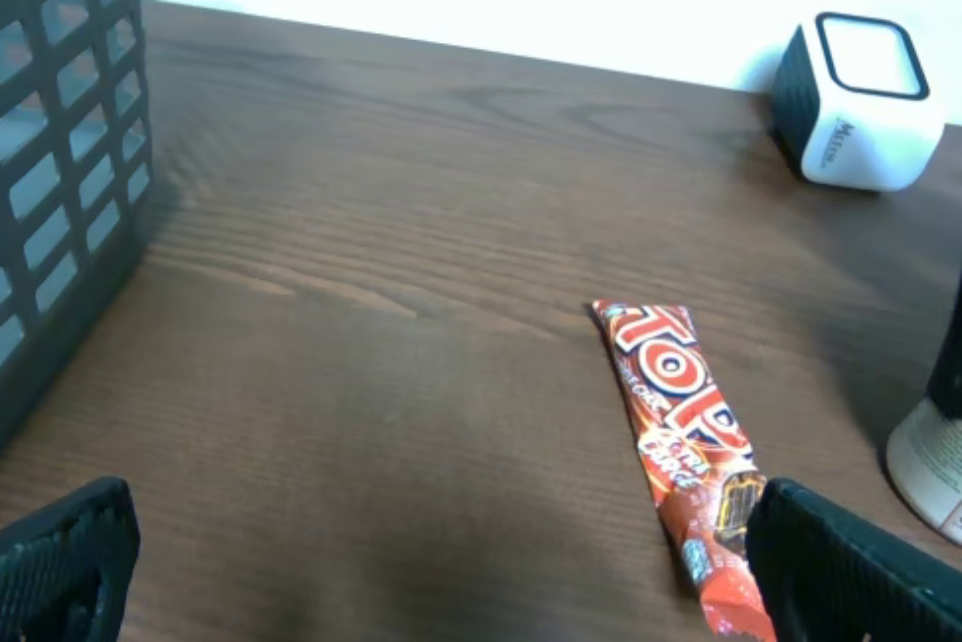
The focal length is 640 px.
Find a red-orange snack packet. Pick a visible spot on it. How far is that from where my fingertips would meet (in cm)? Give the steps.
Where the fingertips would meet: pixel (429, 514), depth ~ 9.5 cm
Red-orange snack packet: pixel (706, 482), depth ~ 24.5 cm
Forward = object depth - fingertip depth = 24.5 - 9.5 = 15.0 cm
Right of the fingertips ~ 10.5 cm
Down from the fingertips ~ 4.1 cm
Straight-line distance = sqrt(forward**2 + right**2 + down**2) = sqrt(15.0**2 + 10.5**2 + 4.1**2) = 18.8 cm
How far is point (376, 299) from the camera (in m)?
0.329
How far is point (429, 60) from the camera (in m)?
0.551
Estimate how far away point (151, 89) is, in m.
0.458
